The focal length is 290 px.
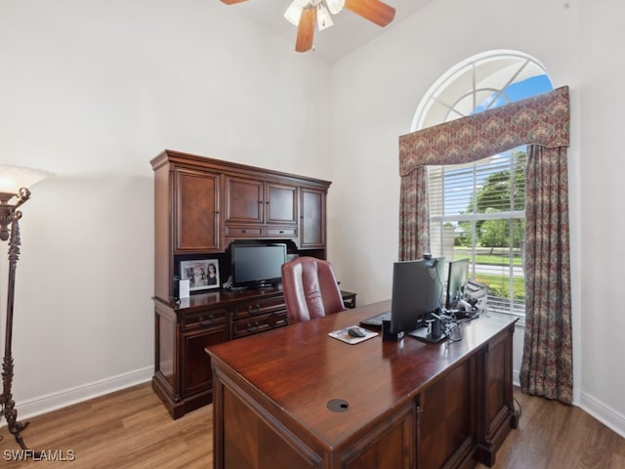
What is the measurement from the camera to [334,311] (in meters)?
2.34

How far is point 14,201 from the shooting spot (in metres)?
2.20

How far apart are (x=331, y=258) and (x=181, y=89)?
2.86 m

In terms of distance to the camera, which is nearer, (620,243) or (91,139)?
(620,243)

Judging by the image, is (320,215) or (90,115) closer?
(90,115)

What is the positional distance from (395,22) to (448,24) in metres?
0.73

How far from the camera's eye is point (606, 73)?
2.13 m

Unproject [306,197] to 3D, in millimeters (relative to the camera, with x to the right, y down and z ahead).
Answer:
(-75, -435, 3443)

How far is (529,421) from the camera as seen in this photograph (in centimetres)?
214

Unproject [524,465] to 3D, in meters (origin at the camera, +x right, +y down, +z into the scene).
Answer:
(1.27, 1.38, 1.73)

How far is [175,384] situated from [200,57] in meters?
3.20

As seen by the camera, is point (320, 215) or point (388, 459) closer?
point (388, 459)

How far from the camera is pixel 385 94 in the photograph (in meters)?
3.78

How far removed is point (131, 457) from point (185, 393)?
0.51 m

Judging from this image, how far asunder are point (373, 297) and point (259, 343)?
2544mm

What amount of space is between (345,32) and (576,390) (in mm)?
4459

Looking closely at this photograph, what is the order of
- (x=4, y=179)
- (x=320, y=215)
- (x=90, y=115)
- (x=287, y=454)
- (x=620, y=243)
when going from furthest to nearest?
(x=320, y=215), (x=90, y=115), (x=620, y=243), (x=4, y=179), (x=287, y=454)

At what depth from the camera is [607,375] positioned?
213 cm

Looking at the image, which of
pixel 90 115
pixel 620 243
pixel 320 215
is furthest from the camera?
pixel 320 215

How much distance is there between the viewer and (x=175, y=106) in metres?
2.94

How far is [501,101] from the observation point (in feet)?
9.47

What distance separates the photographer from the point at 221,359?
53.5 inches

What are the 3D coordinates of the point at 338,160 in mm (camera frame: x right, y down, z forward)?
(394, -1124, 4414)
